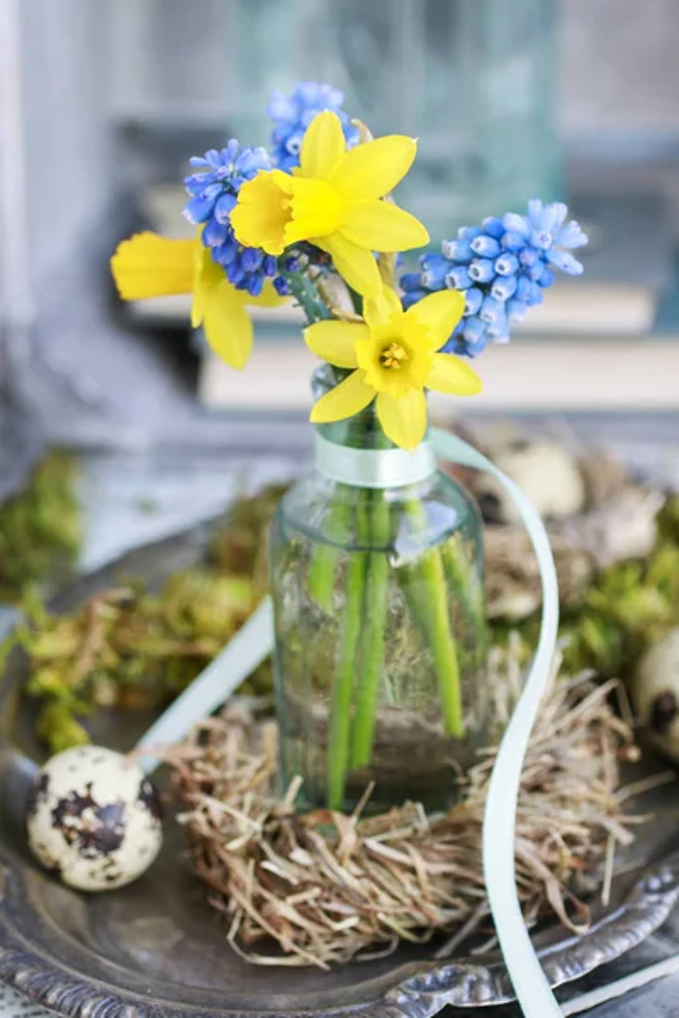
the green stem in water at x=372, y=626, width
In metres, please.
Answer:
0.004 m.
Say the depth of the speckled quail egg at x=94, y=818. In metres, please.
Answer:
0.478 m.
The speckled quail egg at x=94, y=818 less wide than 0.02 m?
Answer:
No.
